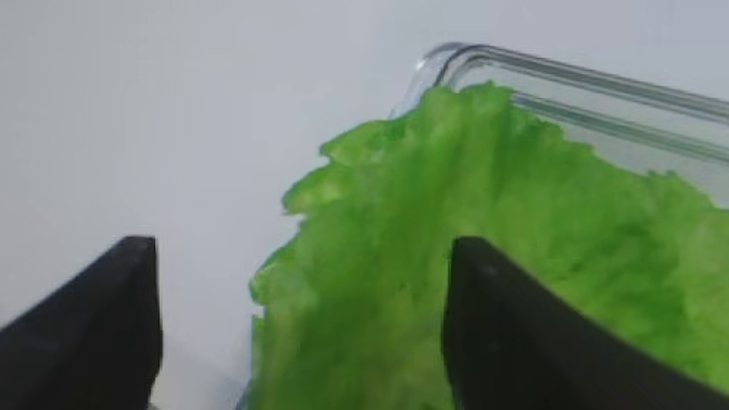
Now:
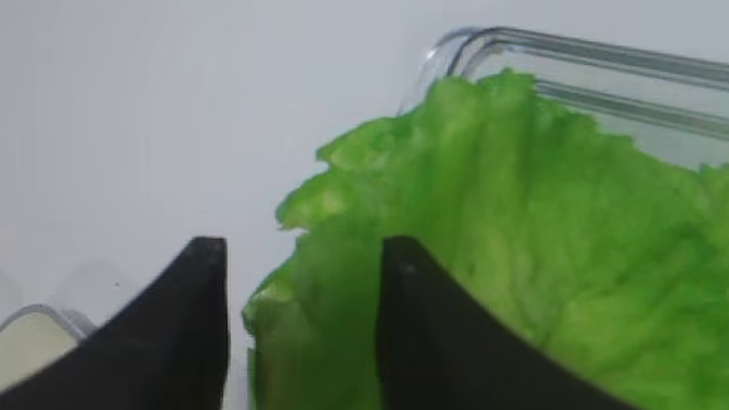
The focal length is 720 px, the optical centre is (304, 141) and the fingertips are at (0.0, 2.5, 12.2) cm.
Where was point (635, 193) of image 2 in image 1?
[591, 194]
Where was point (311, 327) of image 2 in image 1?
[311, 296]
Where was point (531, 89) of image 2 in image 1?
[509, 100]
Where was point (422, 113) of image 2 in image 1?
[414, 117]
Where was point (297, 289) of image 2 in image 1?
[300, 264]
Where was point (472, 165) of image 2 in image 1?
[454, 163]
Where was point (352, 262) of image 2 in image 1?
[348, 241]
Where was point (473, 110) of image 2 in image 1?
[458, 116]
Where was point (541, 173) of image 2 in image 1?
[513, 174]
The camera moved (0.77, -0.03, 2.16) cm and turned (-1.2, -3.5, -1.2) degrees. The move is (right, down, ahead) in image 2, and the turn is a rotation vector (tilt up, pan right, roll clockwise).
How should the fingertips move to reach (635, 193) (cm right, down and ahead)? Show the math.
In image 1: (591, 194)
Lens distortion: small, but the parallax is too slight for a reliable depth
Depth ≈ 15.8 cm
Right of the camera = (x − centre x) × depth / focal length = (635 − 304) × 15.8 / 720 = 7.3 cm
Down from the camera = (y − centre y) × depth / focal length = (193 − 141) × 15.8 / 720 = 1.1 cm
Offset = (right, down, depth) − fingertips = (7.3, 1.1, 15.8) − (0.0, 2.5, 12.2) = (7.3, -1.4, 3.6) cm
Between the fingers? no
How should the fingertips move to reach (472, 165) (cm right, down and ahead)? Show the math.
In image 1: (454, 163)
Lens distortion: too large to triangulate
Depth ≈ 14.7 cm
Right of the camera = (x − centre x) × depth / focal length = (472 − 304) × 14.7 / 720 = 3.4 cm
Down from the camera = (y − centre y) × depth / focal length = (165 − 141) × 14.7 / 720 = 0.5 cm
Offset = (right, down, depth) − fingertips = (3.4, 0.5, 14.7) − (0.0, 2.5, 12.2) = (3.4, -2.0, 2.5) cm
Between the fingers? no
